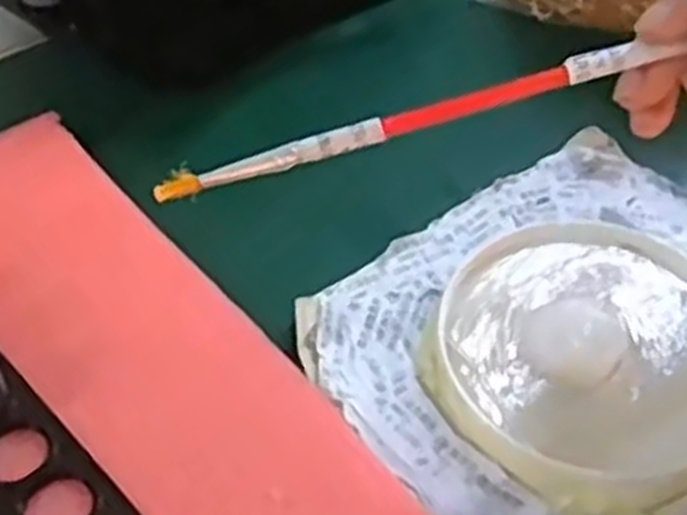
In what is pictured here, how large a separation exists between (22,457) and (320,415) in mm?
103

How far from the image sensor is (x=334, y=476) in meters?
0.34

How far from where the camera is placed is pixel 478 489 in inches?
13.57

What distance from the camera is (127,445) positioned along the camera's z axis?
346 millimetres

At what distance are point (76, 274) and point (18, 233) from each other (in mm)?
33

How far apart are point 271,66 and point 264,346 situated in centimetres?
17.3

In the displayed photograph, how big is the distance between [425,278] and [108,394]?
0.14m

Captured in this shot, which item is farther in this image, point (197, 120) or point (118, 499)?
point (197, 120)

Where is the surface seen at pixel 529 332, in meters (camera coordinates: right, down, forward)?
(0.071, 0.028, 0.372)

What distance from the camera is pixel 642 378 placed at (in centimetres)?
36.3

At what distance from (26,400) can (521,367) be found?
0.18 m

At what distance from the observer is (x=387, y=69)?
0.50 meters

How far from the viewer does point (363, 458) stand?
1.136ft

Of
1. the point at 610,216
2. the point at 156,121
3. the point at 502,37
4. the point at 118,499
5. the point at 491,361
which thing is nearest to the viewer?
the point at 118,499

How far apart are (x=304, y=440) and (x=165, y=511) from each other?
54 millimetres

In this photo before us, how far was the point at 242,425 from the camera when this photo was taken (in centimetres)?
35.4

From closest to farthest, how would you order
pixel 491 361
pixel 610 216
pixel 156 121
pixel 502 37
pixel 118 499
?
pixel 118 499, pixel 491 361, pixel 610 216, pixel 156 121, pixel 502 37

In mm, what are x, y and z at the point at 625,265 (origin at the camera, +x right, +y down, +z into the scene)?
(115, 3, 400)

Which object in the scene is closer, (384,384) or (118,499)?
(118,499)

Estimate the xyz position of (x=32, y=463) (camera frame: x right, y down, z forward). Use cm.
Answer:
(-10.5, 7.0, 33.9)

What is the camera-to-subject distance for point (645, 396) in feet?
1.18

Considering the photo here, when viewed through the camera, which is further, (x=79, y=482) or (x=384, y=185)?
(x=384, y=185)

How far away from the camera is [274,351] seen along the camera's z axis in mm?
374
